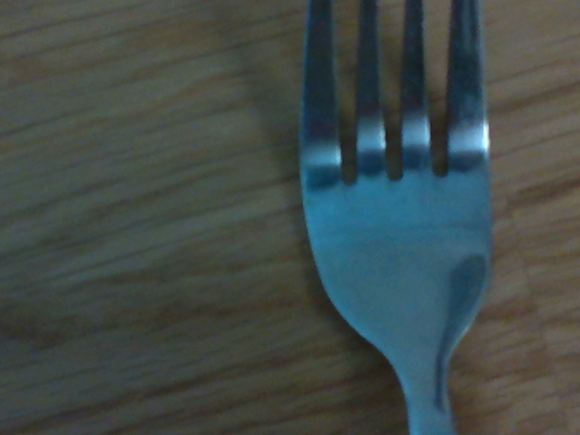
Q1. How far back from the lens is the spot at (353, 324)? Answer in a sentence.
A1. The spot at (353, 324) appears at a camera distance of 6.0 inches.

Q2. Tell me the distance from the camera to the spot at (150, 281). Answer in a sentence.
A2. The spot at (150, 281) sits 6.1 inches from the camera.

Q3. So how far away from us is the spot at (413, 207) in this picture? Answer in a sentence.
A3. The z-distance from the camera to the spot at (413, 207) is 6.1 inches.

